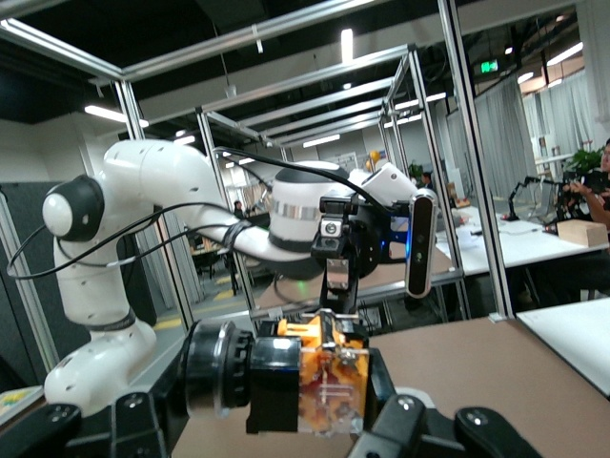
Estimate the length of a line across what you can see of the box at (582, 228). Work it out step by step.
True size ≈ 12.3 cm
Endpoints: (580, 243), (584, 220)
Size in the image = sqrt((584 - 580)^2 + (243 - 220)^2) = 23 px
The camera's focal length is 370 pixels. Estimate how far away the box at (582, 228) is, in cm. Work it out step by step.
Distance from the camera = focal length * true size / size in the image = 370 * 12.3 / 23 = 197.9 cm
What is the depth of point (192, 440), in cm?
100.4
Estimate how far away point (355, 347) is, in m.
0.130
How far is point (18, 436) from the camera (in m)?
0.098
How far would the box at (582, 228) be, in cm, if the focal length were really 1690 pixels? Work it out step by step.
Distance from the camera = focal length * true size / size in the image = 1690 * 12.3 / 23 = 903.8 cm
